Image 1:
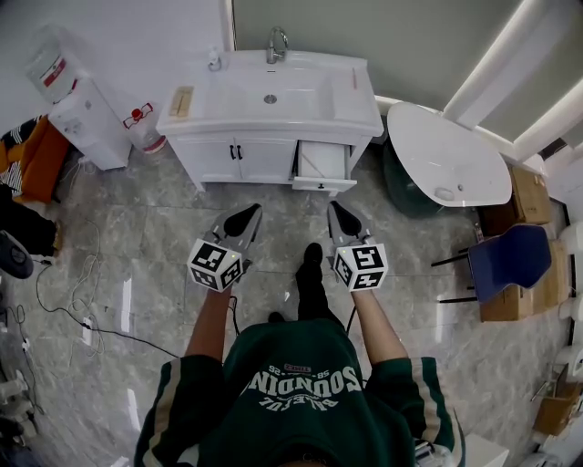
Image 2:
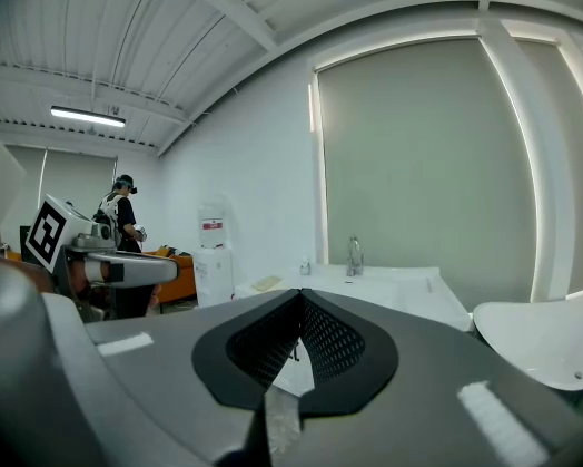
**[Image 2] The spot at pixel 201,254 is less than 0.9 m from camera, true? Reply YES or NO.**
NO

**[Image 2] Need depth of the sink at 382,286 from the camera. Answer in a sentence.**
The sink at 382,286 lies at roughly 0.84 m from the camera.

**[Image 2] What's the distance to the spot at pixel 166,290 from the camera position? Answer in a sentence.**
Measured from the camera, the spot at pixel 166,290 is 1.82 m away.

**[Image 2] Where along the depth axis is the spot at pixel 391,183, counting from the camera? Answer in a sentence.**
From the look of it, the spot at pixel 391,183 is 0.96 m from the camera.

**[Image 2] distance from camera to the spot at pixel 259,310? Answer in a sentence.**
Relative to the camera, the spot at pixel 259,310 sits at a depth of 0.08 m.

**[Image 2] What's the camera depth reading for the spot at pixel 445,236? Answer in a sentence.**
The spot at pixel 445,236 has a depth from the camera of 0.80 m.

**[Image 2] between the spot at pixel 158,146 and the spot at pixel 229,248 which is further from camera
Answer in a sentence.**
Between the spot at pixel 158,146 and the spot at pixel 229,248, the object deeper in the scene is the spot at pixel 158,146.

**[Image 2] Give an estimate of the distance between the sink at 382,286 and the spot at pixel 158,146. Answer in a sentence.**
The vector from the sink at 382,286 to the spot at pixel 158,146 has a length of 4.85 m.

